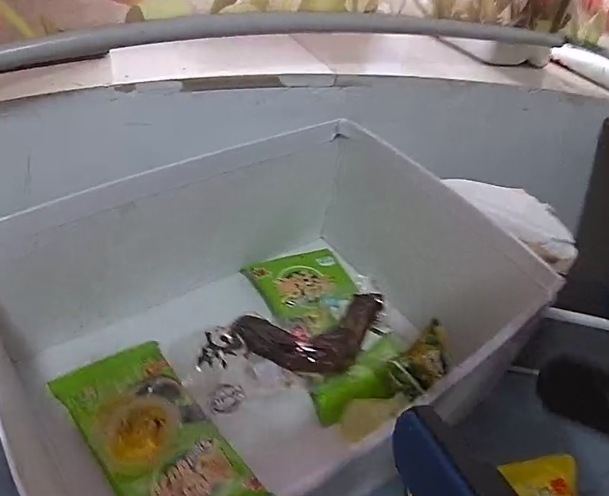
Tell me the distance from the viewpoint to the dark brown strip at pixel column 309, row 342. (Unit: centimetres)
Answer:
Its depth is about 31.8 cm.
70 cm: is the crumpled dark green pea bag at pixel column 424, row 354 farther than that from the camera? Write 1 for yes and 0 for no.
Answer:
0
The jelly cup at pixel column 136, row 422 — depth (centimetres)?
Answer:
26.2 cm or so.
